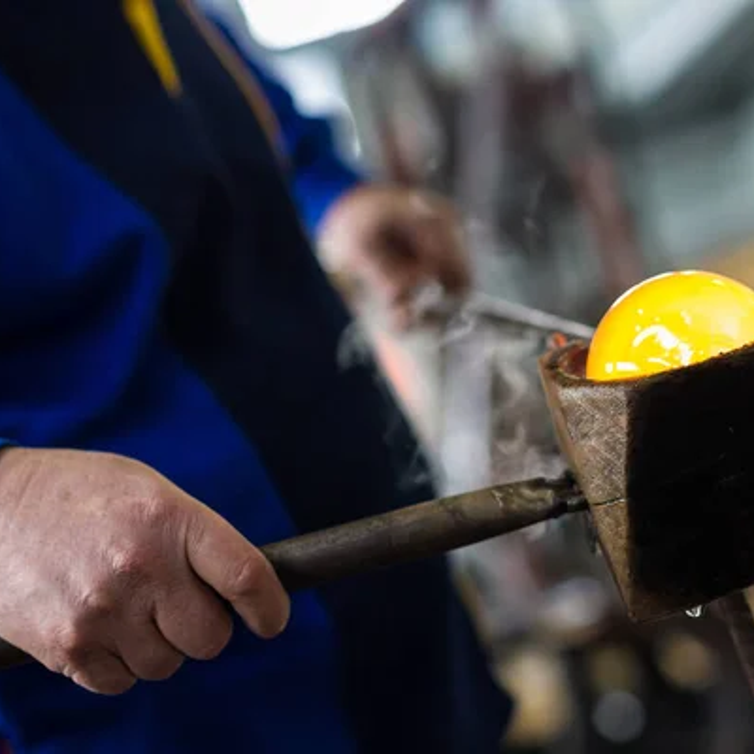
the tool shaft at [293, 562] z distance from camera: 57 centimetres
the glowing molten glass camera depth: 55 centimetres
